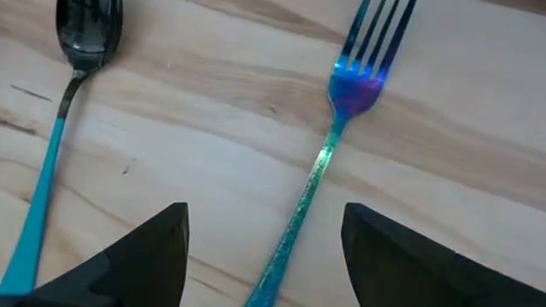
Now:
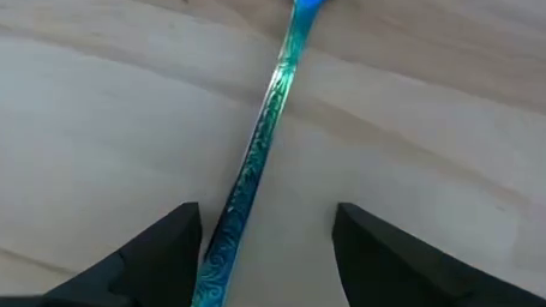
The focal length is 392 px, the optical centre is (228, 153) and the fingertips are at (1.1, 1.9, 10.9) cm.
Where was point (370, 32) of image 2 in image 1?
[377, 135]
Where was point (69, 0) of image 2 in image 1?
[211, 108]
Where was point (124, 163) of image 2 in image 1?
[230, 199]
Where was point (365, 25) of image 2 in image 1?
[375, 131]
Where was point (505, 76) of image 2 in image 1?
[464, 168]
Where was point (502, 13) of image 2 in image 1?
[460, 131]
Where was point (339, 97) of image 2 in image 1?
[356, 171]
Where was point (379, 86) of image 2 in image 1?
[382, 166]
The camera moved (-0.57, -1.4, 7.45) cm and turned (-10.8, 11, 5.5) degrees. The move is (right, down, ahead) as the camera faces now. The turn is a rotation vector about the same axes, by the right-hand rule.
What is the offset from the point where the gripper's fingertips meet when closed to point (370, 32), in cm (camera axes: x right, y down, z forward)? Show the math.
Match in image 1: (377, 135)
Lens distortion: small
Corrected for the turn = (377, 135) rotated by (10.8, -11, -5.5) degrees = (293, 52)
Disparity in x = 293 - 370 = -77 px
Pixels from centre = 293 - 228 = 65 px
Depth = (focal length × move right - pixels from centre × move ahead) / disparity = (392 × (-0.57) - 65 × 7.45) / (-77) = (-223.44 - 484.25) / (-77) = -707.69 / (-77) = 9.2 cm
Right of the camera = (x - centre x) × depth / focal length = (370 - 228) × 9.2 / 392 = 3.3 cm
Down from the camera = (y - centre y) × depth / focal length = (32 - 153) × 9.2 / 392 = -2.8 cm
Offset = (right, down, depth) - fingertips = (3.3, -2.8, 9.2) - (1.1, 1.9, 10.9) = (2.2, -4.7, -1.7) cm
If I closed now, would that point be between the fingertips? no
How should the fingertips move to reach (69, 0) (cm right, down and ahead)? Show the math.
Match in image 1: (211, 108)
Lens distortion: small
Corrected for the turn = (211, 108) rotated by (10.8, -11, -5.5) degrees = (123, 34)
Disparity in x = 123 - 69 = 54 px
Pixels from centre = 123 - 228 = -105 px
Depth = (focal length × move right - pixels from centre × move ahead) / disparity = (392 × (-0.57) - (-105) × 7.45) / 54 = (-223.44 - (-782.25)) / 54 = 558.81 / 54 = 10.3 cm
Right of the camera = (x - centre x) × depth / focal length = (69 - 228) × 10.3 / 392 = -4.2 cm
Down from the camera = (y - centre y) × depth / focal length = (0 - 153) × 10.3 / 392 = -4.0 cm
Offset = (right, down, depth) - fingertips = (-4.2, -4.0, 10.3) - (1.1, 1.9, 10.9) = (-5.3, -5.9, -0.6) cm
If I closed now, would that point be between the fingertips? no
